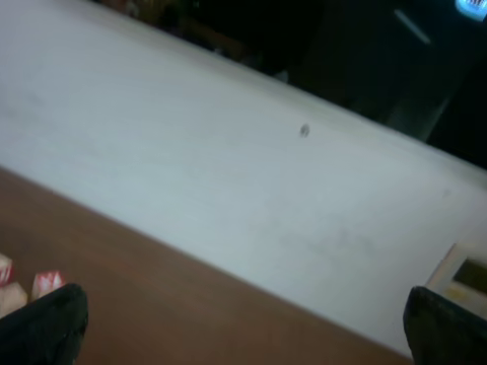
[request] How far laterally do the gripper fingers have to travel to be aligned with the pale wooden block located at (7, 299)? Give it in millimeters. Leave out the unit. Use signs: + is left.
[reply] 295
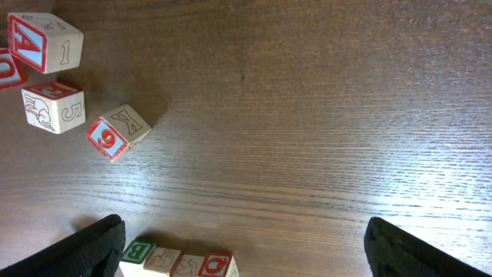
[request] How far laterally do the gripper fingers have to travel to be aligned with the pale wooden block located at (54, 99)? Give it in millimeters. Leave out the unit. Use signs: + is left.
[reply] 145
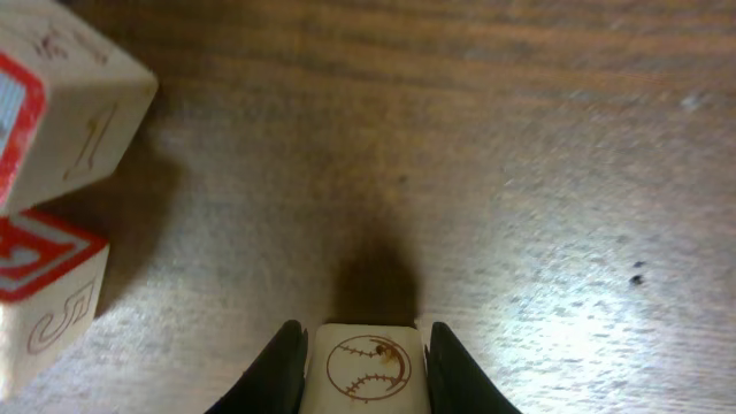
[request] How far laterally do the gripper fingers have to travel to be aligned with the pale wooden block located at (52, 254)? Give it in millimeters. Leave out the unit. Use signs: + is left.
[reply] 75
